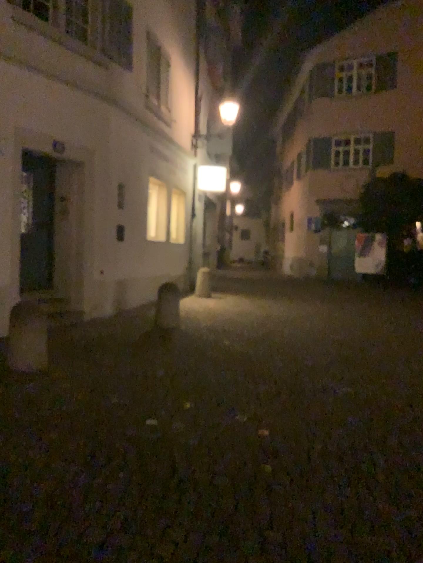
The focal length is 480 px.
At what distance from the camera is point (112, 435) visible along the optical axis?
3.42 m

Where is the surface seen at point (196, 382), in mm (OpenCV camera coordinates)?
(-143, 1059, 4707)

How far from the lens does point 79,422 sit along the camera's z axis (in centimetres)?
360

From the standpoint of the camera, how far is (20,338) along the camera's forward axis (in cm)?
475

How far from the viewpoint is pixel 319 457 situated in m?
3.28

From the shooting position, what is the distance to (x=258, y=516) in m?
2.54

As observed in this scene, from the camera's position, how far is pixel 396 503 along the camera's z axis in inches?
109

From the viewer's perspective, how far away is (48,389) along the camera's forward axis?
166 inches

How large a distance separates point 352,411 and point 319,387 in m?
0.64

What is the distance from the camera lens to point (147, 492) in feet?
8.95

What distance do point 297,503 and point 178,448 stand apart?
3.03 feet

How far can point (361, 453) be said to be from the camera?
3.38m

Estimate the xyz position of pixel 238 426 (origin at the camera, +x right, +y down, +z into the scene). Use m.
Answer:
(0.21, 1.18, 3.71)

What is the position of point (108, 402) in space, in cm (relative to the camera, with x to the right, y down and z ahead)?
(-87, 107, 403)
